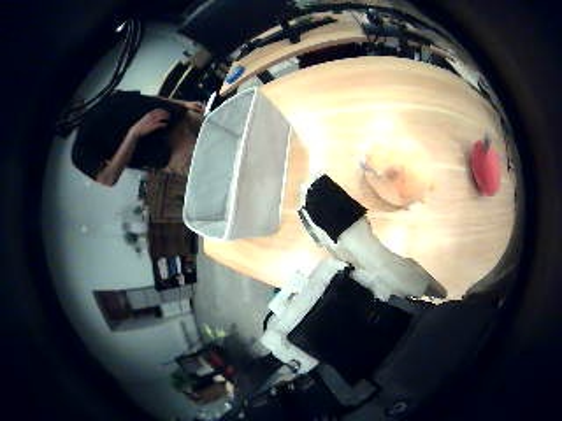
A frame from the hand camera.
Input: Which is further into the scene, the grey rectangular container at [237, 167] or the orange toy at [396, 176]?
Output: The grey rectangular container
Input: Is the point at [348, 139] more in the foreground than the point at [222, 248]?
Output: Yes
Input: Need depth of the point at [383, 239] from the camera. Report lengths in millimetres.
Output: 218 mm
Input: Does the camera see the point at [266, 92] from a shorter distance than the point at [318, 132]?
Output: No
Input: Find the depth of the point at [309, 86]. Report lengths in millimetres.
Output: 337 mm
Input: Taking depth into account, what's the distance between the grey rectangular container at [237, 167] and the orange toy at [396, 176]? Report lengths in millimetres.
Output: 240 mm
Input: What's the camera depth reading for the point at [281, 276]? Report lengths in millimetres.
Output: 333 mm
